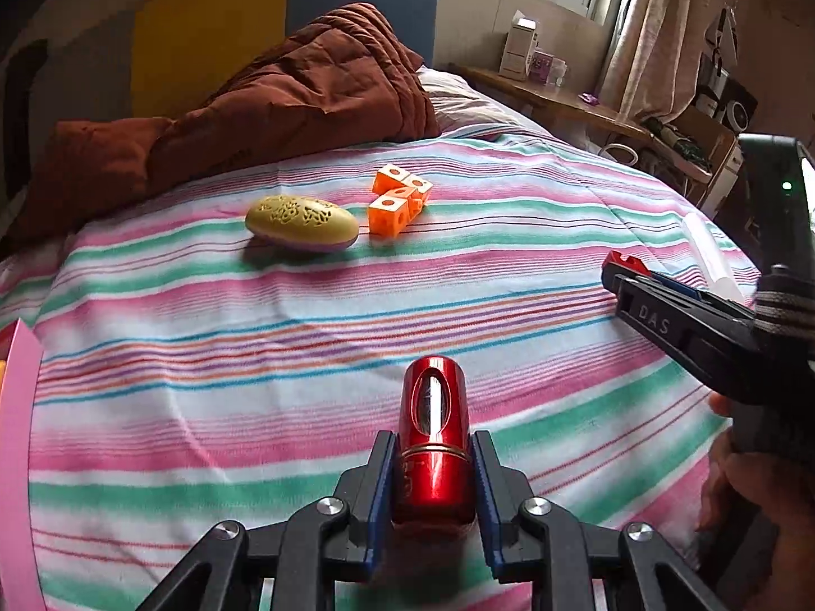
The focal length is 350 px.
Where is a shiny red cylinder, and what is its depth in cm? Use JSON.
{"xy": [435, 476], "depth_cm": 9.6}
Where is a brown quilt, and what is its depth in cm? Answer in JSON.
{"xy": [338, 83], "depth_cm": 28.2}
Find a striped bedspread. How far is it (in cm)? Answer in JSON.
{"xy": [216, 375], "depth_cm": 13.6}
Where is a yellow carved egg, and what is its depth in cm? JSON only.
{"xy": [301, 223], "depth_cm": 17.8}
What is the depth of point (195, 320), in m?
0.15
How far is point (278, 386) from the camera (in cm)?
14.0
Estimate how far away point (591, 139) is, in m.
0.83
